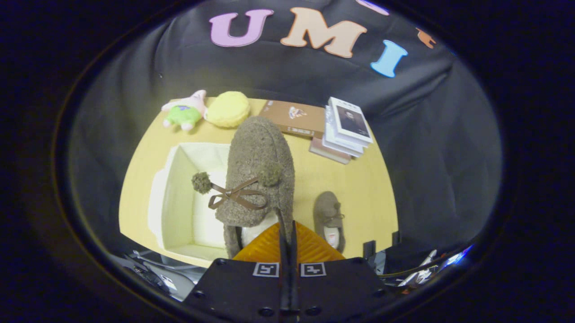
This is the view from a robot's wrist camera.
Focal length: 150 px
* **the open white storage box located at (179, 197) camera range:** 28.5 centimeters
* **true distance point (339, 124) to point (362, 143):** 12.6 centimeters
* **distance from camera to point (400, 150):** 90.1 centimeters
* **point (393, 181) behind point (362, 143) (depth):** 42.8 centimeters
